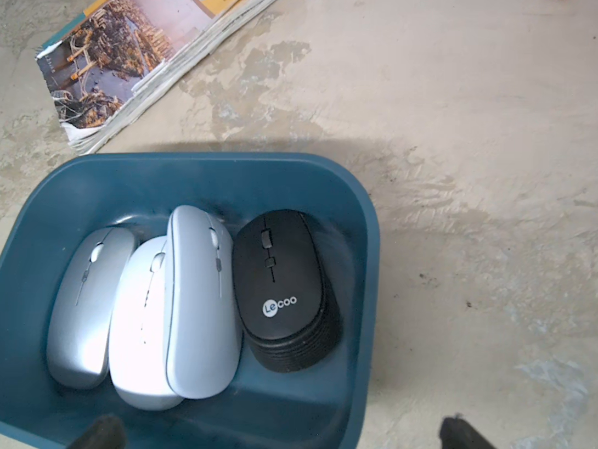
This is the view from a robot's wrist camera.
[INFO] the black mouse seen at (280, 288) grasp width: 6 cm
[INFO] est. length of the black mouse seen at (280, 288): 10 cm
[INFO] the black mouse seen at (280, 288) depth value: 22 cm
